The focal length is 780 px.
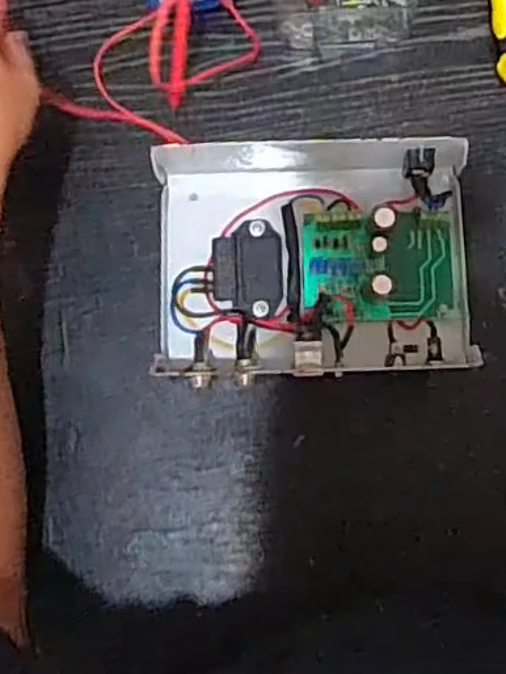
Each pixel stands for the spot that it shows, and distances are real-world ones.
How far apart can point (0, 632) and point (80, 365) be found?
17.4cm

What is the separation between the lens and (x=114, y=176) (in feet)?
1.80

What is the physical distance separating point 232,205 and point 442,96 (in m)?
0.17

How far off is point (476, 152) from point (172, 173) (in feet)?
0.70

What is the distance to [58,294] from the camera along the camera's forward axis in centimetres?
55.1

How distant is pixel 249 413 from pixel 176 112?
217mm

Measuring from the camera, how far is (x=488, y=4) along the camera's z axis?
535mm

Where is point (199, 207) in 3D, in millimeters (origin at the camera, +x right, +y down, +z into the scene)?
(-37, -90, 543)

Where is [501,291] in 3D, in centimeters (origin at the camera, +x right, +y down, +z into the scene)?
(17.1, -3.1, 52.9)

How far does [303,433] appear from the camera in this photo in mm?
528

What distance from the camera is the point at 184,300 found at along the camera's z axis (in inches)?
21.03

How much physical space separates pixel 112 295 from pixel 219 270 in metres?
0.08

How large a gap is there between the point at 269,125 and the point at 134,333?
0.18 m

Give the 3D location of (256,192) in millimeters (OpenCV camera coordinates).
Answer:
(2, -102, 546)

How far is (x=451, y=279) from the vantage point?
51.8 cm

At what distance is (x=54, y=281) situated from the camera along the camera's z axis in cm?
55.3

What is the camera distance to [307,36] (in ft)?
1.81

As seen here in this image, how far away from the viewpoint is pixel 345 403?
528 mm
